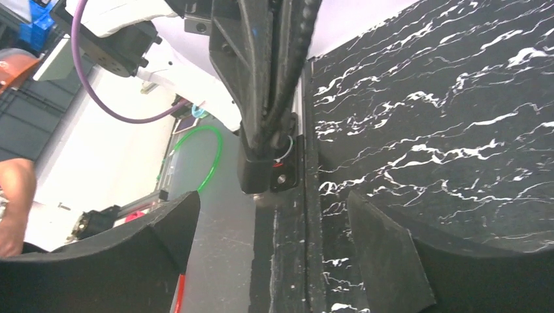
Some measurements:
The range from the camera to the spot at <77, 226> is 94 centimeters.
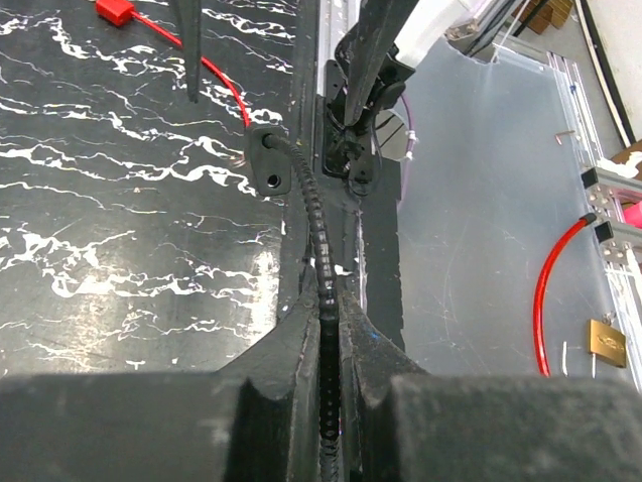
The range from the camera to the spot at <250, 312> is 46 centimeters.
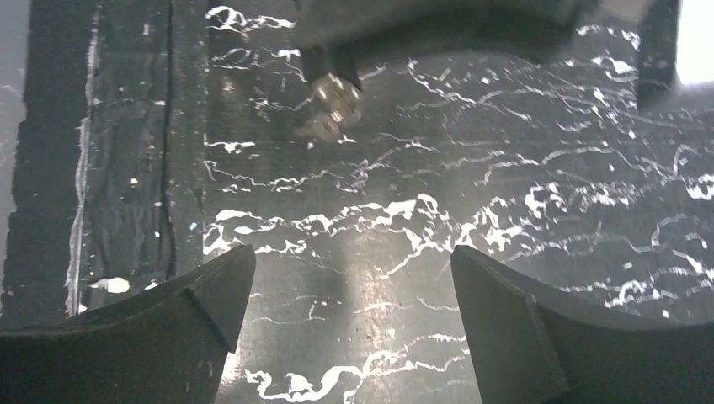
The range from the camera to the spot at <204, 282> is 11 centimeters.
